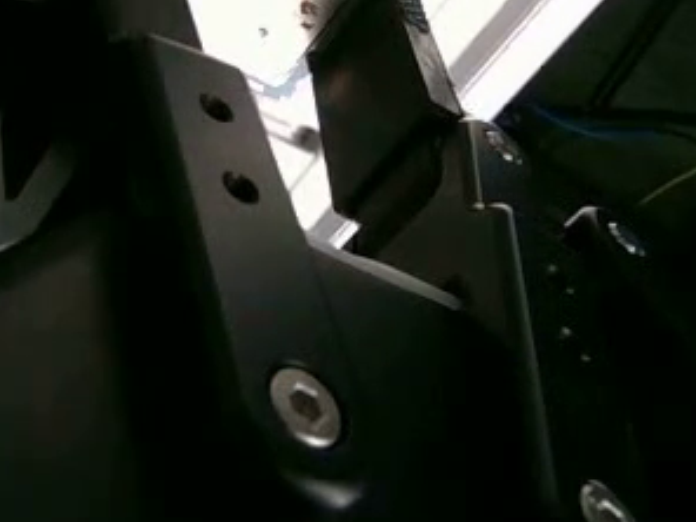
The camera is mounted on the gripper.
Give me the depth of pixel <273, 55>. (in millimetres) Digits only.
160
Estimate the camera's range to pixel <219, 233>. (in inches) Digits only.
3.0
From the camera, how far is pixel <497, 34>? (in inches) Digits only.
10.1
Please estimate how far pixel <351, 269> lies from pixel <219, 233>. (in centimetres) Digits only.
2.2
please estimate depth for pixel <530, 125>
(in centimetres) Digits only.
130.6
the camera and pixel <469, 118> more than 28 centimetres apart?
no
